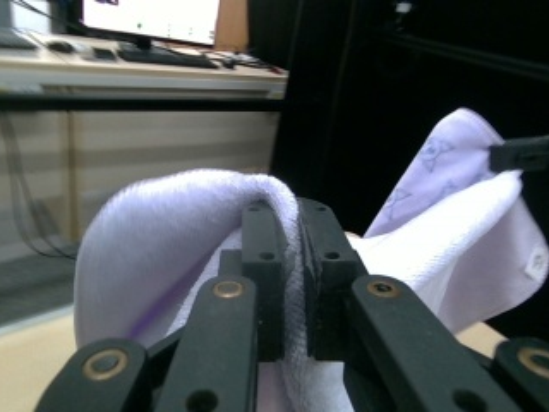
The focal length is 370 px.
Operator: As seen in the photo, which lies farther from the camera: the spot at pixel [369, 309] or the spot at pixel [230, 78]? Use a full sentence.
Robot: Of the spot at pixel [369, 309] and the spot at pixel [230, 78], the camera is farther from the spot at pixel [230, 78].
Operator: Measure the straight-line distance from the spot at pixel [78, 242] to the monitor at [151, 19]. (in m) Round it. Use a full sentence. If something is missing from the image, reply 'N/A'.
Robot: A straight line from the spot at pixel [78, 242] to the monitor at [151, 19] would be 1.0m long.
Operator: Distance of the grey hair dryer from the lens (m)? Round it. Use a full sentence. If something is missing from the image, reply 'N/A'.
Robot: N/A
